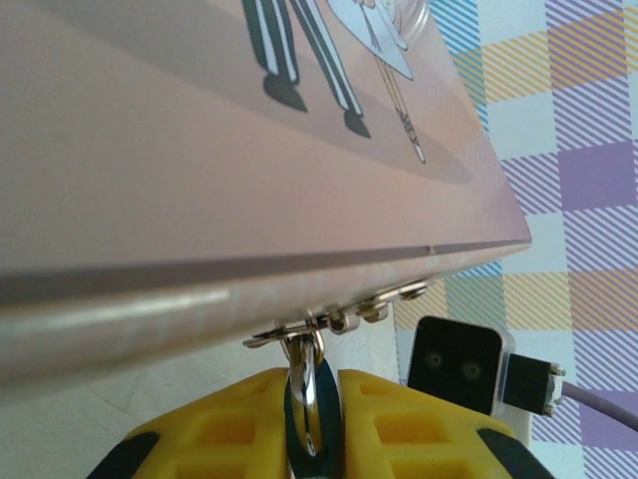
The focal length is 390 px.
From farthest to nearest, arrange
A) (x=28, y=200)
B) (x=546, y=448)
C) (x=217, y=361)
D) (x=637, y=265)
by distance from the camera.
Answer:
1. (x=546, y=448)
2. (x=637, y=265)
3. (x=217, y=361)
4. (x=28, y=200)

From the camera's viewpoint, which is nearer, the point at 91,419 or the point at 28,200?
the point at 28,200

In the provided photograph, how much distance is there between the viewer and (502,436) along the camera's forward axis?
0.201 feet

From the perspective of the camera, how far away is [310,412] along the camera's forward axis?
2.73 inches

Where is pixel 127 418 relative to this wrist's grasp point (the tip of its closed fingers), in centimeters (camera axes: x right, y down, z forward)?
(-8.5, 4.5, 8.2)

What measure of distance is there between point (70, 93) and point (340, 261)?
0.139 feet

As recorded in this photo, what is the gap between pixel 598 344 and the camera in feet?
1.84

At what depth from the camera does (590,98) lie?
54.4cm

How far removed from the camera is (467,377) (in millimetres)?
179

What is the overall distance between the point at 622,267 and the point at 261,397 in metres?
0.64

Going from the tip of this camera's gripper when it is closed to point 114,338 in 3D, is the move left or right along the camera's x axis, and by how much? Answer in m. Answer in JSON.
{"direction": "left", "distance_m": 0.021}

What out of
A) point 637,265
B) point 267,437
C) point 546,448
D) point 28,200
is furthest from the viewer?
point 546,448

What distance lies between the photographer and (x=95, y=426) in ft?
0.53

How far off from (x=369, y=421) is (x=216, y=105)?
0.184ft

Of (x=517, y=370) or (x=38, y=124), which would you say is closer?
(x=38, y=124)

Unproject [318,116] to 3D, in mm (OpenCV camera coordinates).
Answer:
(1, -24, 76)

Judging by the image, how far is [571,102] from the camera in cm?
55.3

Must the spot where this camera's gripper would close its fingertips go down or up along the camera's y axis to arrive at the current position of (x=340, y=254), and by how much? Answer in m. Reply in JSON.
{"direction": "up", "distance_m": 0.033}

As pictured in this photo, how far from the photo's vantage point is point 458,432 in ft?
0.20

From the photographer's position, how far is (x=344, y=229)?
68 millimetres

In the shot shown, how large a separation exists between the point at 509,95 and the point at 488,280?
11.20 inches

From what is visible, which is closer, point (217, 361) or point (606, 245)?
point (217, 361)

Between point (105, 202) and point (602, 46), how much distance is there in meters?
0.70

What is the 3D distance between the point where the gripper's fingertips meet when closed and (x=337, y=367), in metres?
0.32

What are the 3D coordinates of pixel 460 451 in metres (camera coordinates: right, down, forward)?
(0.022, 0.031, 0.058)

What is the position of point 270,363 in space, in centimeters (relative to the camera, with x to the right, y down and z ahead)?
(-3.1, 9.0, 28.6)

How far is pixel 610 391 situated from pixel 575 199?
11.11 inches
